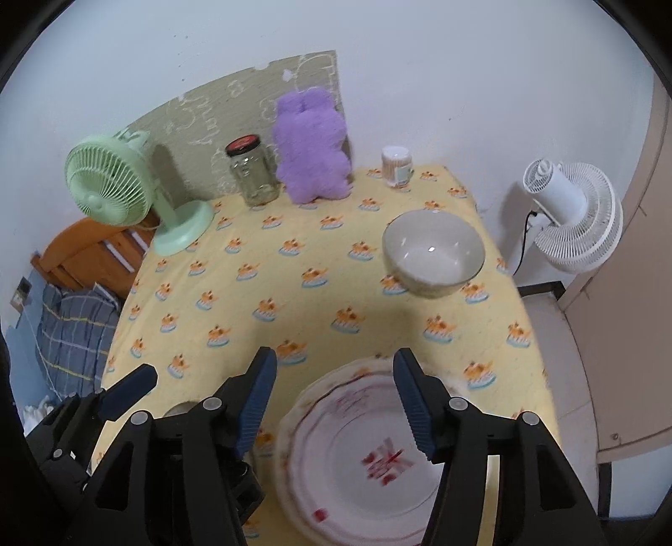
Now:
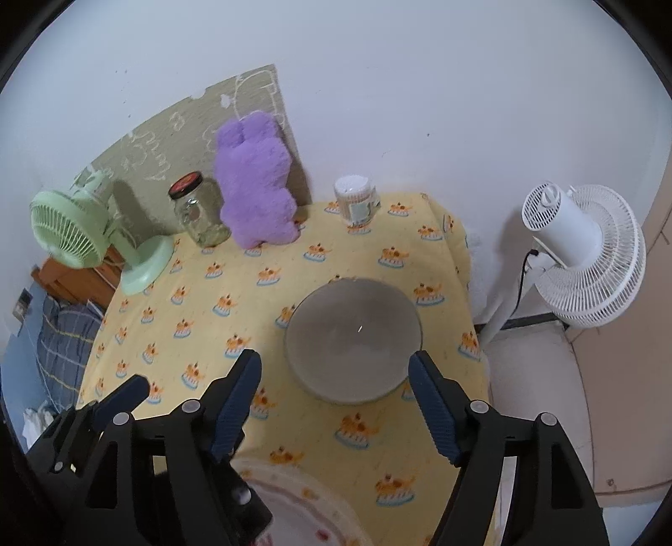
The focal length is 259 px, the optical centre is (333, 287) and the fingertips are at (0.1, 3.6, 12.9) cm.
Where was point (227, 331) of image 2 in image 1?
[300, 266]
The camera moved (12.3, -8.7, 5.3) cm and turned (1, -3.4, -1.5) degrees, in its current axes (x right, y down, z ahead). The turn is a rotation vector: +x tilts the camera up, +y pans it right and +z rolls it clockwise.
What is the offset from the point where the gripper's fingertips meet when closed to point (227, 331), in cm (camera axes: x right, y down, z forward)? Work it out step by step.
Same point in image 1: (300, 266)
Lens distortion: too large to triangulate
Depth ≈ 34.0 cm
Right of the camera ≈ -14.9 cm
Down from the camera ≈ 6.1 cm
Offset = (right, down, depth) - fingertips = (-14.9, 6.1, 34.0) - (0.1, 3.6, 12.9) = (-15.0, 2.5, 21.1) cm
Would closing now pinch that exact spot? no
